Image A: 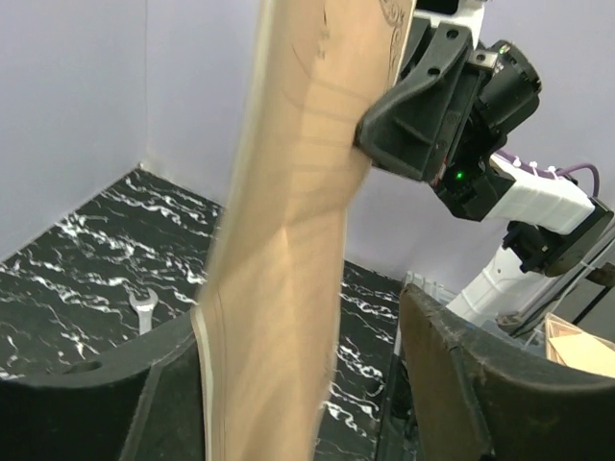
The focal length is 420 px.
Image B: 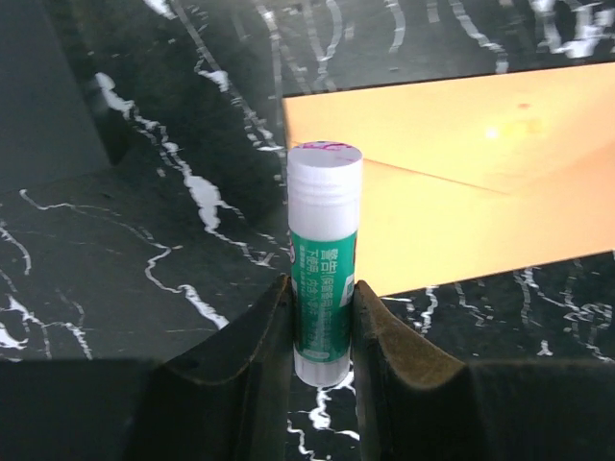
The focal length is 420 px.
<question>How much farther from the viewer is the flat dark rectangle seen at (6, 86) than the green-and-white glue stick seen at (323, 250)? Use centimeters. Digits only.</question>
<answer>2.7</answer>
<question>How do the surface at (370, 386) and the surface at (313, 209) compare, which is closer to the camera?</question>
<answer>surface at (370, 386)</answer>
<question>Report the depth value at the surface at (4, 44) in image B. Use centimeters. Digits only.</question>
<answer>13.3</answer>
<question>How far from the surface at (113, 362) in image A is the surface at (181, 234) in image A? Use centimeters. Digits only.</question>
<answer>85.8</answer>
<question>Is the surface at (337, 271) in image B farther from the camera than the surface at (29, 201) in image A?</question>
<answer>no</answer>
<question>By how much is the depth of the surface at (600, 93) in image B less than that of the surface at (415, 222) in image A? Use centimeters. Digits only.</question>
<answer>73.2</answer>
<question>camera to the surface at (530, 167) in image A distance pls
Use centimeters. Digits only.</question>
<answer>47.3</answer>
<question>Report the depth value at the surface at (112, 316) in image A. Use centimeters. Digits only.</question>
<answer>71.2</answer>
